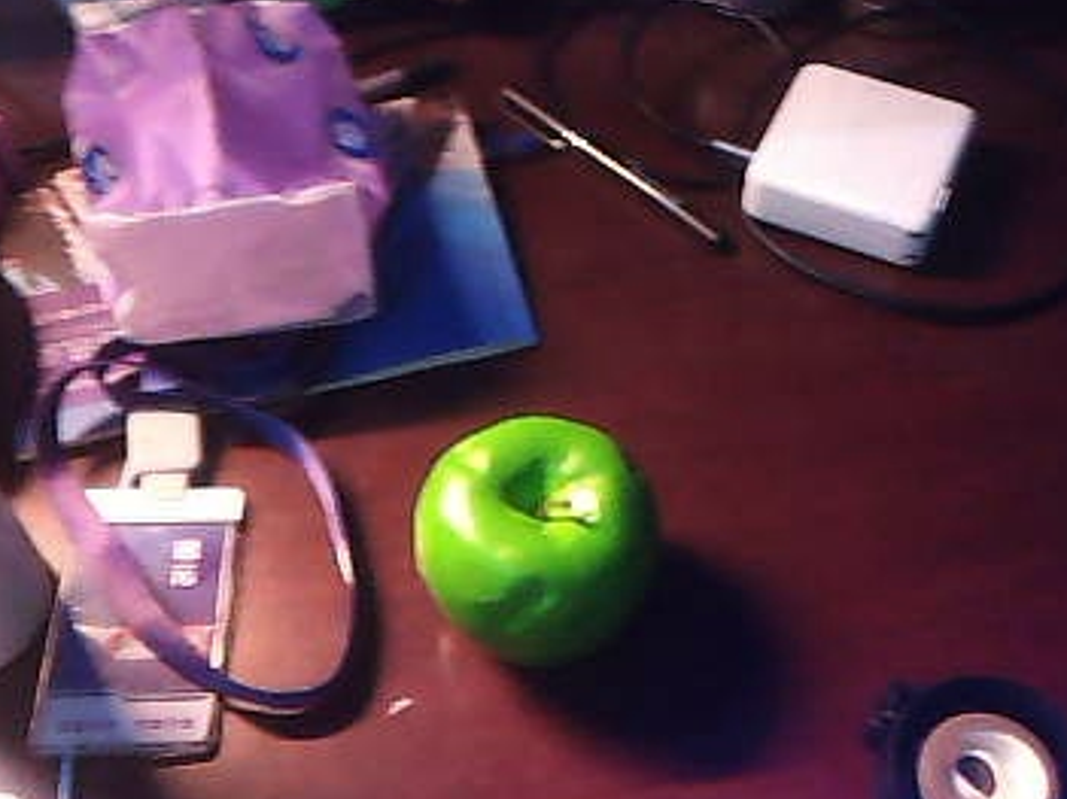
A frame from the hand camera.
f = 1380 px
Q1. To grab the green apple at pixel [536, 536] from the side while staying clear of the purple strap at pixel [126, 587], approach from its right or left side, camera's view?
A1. right

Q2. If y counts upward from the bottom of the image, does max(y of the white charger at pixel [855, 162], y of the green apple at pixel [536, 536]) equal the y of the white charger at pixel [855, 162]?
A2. yes

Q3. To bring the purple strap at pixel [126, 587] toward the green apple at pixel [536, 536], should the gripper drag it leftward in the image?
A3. no

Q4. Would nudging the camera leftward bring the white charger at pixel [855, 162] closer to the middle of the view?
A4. no

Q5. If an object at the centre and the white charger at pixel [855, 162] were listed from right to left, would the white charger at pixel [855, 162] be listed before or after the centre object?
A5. before

